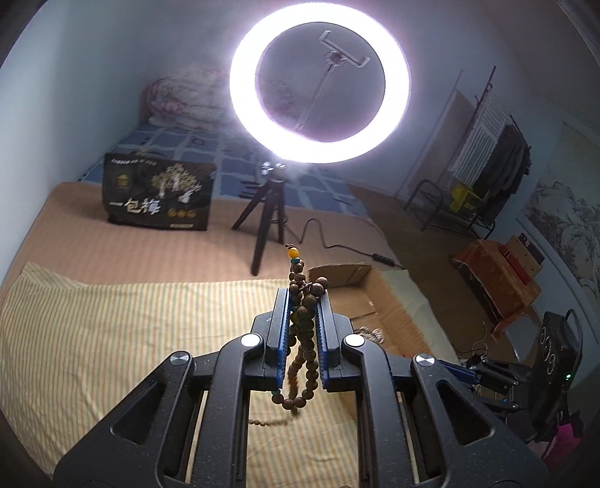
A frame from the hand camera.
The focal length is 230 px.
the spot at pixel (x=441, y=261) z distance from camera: 1544 millimeters
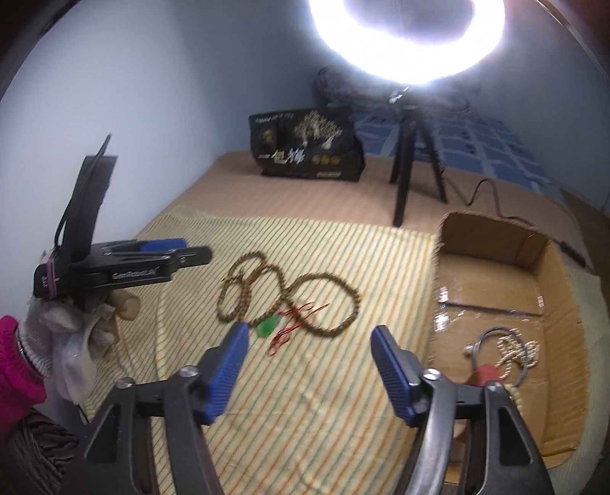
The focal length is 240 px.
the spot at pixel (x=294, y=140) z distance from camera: 425 millimeters
